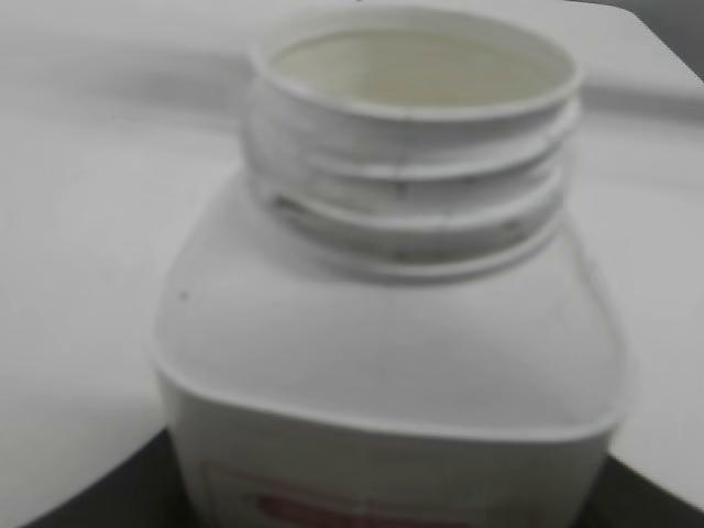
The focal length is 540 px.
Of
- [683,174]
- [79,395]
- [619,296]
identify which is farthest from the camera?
[683,174]

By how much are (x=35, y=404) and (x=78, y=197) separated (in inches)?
3.23

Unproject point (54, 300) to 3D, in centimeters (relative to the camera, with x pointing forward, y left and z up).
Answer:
(15.8, 8.7, -1.5)

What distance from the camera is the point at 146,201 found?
0.196 meters

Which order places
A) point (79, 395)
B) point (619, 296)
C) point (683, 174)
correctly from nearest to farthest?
point (79, 395), point (619, 296), point (683, 174)

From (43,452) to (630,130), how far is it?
0.307 meters

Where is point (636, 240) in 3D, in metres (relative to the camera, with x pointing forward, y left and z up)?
(0.225, -0.116, 0.004)

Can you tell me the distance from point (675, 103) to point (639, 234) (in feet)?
0.536

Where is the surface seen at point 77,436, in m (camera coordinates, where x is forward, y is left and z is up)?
(0.130, 0.066, -0.045)

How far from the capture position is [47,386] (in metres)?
0.138

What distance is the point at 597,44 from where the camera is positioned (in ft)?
1.306

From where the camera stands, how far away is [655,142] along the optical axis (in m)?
0.297

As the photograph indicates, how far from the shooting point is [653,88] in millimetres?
355

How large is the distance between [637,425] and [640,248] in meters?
0.089

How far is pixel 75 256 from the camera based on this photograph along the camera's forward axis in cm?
17.1

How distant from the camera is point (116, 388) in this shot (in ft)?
0.464

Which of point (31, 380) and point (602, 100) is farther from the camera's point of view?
point (602, 100)

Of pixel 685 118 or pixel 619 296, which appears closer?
pixel 619 296

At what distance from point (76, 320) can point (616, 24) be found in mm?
456

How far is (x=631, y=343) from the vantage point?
0.181 m

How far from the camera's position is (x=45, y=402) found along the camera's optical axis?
0.444 ft

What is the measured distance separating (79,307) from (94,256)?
21mm

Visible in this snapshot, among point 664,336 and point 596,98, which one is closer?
point 664,336
